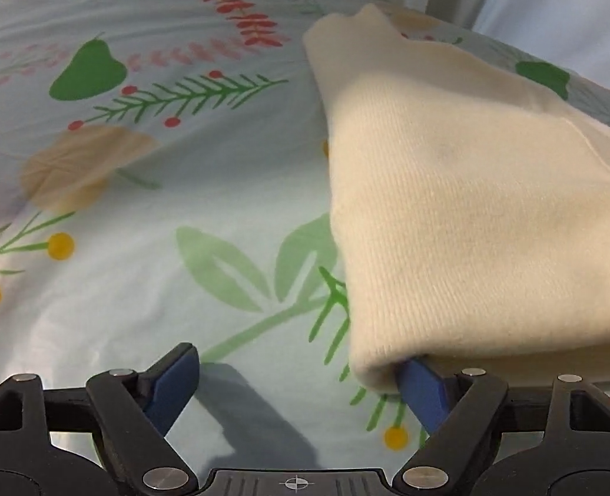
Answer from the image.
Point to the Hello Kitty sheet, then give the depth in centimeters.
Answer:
no Hello Kitty sheet visible
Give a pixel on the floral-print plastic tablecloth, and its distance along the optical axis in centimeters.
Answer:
(x=58, y=184), 21.1 cm
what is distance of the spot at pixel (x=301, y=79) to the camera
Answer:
29.8 cm
